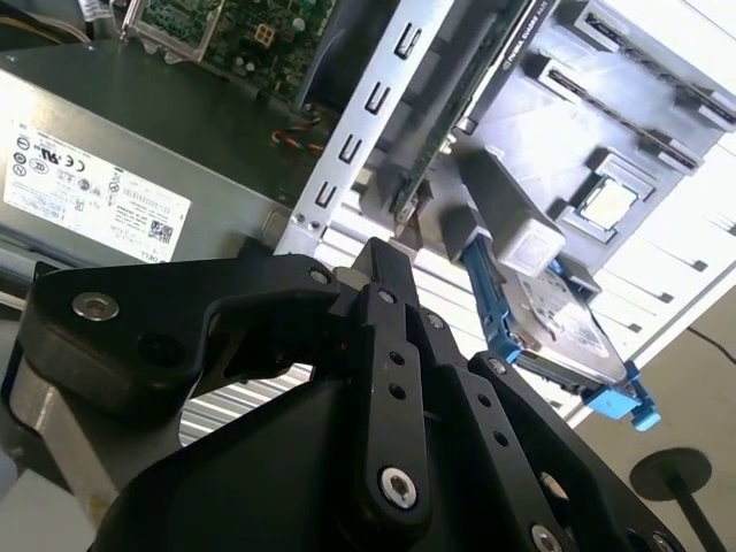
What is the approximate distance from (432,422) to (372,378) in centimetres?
1.9

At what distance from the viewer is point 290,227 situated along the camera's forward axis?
198 millimetres

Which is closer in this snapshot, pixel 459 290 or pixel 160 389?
pixel 160 389

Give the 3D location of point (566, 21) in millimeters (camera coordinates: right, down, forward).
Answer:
(129, -165, 292)

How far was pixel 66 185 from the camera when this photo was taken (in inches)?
8.09

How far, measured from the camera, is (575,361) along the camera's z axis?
0.270 m

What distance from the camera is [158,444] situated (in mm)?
68

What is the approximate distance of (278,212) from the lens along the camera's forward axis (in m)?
0.211

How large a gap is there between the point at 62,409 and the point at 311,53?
0.956 feet

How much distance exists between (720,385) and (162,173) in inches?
78.73

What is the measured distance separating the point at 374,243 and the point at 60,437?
0.106 m

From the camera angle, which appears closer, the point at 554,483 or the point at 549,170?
the point at 554,483

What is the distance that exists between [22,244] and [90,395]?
200 mm

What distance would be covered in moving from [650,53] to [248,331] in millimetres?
339

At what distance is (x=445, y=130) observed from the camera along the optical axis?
27.2cm

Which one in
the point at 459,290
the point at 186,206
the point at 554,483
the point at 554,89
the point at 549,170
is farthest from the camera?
the point at 459,290

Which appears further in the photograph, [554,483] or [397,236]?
[397,236]

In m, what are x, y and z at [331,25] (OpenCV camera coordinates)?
(-0.014, -0.095, 0.172)

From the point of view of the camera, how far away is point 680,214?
378 millimetres

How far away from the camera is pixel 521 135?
1.110 feet

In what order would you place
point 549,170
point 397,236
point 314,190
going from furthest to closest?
point 549,170
point 397,236
point 314,190

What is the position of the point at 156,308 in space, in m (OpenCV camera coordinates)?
(-0.036, 0.006, 0.077)

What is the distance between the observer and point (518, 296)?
302mm
